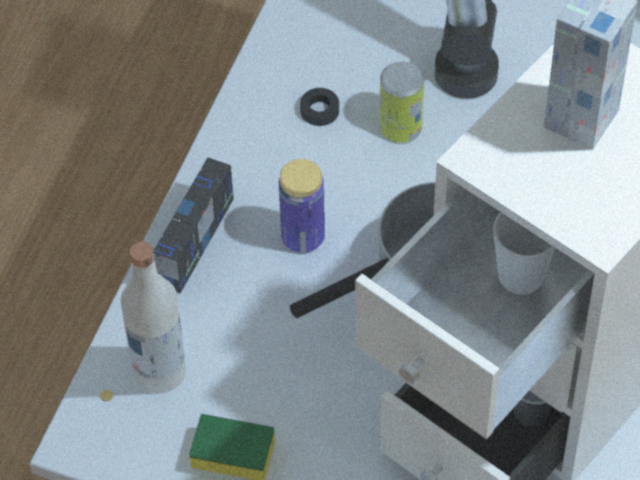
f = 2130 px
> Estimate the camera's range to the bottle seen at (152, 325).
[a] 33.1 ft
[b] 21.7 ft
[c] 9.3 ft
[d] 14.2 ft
c
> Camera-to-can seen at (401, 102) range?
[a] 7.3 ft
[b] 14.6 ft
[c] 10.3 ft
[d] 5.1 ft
c
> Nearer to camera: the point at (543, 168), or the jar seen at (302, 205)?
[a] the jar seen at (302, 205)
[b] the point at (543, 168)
b
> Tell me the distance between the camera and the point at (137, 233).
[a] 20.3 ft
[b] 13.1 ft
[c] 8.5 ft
b
